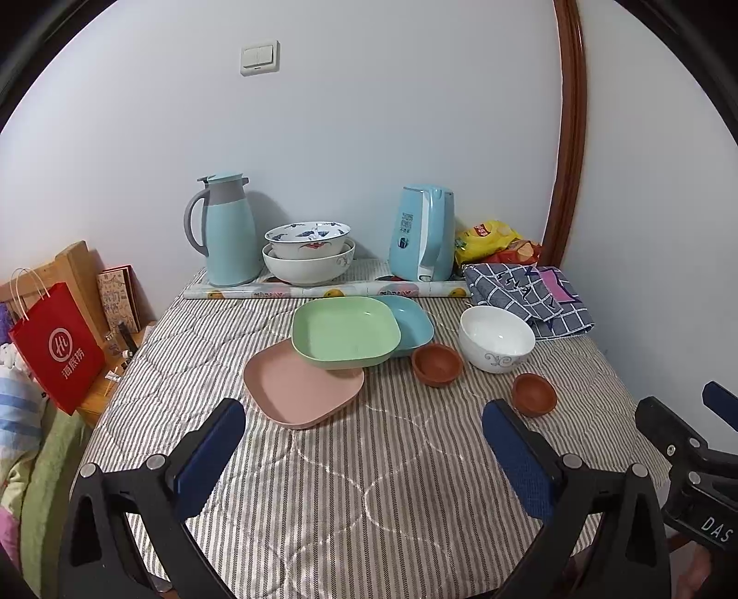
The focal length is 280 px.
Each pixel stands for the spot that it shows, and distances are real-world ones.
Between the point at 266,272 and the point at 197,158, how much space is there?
0.356 meters

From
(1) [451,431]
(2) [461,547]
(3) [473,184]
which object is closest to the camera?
(2) [461,547]

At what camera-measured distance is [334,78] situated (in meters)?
0.462

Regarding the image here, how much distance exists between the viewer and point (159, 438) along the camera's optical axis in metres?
0.272

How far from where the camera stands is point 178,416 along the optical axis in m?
0.307

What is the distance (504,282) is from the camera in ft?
1.706

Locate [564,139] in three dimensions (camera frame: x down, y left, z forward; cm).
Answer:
(-50.4, -55.4, 51.5)

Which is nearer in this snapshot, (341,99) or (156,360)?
(156,360)

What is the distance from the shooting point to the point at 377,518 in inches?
9.10

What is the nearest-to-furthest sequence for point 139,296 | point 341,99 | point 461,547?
point 461,547 < point 341,99 < point 139,296

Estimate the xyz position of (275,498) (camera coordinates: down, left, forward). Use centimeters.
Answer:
(18.3, 9.2, 24.1)

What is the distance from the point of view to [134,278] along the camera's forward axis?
0.670m

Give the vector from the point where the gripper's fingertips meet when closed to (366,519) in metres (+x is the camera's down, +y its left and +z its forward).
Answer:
(0.160, -0.001, 0.100)

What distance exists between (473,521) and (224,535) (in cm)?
25.2

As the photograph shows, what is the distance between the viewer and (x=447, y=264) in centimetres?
58.5

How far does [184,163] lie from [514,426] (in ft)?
2.613

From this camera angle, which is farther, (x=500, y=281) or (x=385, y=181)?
(x=385, y=181)

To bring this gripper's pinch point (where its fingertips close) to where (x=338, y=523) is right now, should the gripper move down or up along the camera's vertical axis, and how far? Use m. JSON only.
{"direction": "down", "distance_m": 0.163}

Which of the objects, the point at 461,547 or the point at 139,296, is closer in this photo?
the point at 461,547

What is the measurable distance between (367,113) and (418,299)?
0.444 meters

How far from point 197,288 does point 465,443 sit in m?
0.580

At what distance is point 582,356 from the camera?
16.87 inches

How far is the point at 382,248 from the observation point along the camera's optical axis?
0.710 meters

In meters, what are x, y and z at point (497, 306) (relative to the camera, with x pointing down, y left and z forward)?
(-0.025, -0.236, 0.465)

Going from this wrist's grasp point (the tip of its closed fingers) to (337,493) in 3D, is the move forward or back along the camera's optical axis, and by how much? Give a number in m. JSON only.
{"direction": "forward", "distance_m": 0.122}

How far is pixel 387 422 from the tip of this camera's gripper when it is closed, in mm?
219

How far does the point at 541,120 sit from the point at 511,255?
429mm
